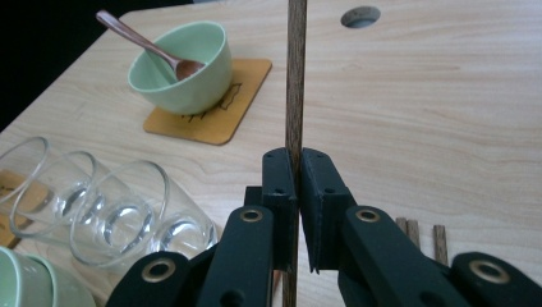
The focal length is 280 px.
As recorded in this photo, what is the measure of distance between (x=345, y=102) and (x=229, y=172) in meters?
0.14

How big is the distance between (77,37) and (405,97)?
1.66 meters

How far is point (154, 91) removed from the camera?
0.28 metres

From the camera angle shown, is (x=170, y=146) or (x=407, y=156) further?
(x=170, y=146)

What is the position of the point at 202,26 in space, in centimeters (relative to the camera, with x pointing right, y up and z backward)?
(-8.2, 15.4, -33.6)

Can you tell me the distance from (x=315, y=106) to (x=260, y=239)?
247mm

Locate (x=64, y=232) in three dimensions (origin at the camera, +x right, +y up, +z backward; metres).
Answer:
(-0.144, -0.055, -0.193)

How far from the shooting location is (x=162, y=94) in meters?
0.28

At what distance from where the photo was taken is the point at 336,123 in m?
0.27

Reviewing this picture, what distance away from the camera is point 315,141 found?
268 millimetres

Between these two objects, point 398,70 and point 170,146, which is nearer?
point 398,70

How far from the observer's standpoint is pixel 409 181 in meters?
0.22

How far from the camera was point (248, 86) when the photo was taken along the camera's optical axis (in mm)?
340

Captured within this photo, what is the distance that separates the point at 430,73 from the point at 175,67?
0.919ft

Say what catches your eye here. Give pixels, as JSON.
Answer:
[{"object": "thin dark wooden chopstick", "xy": [294, 77]}]

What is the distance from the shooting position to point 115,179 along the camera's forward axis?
20.7cm

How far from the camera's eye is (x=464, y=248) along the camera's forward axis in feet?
0.59

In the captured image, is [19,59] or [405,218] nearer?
[405,218]
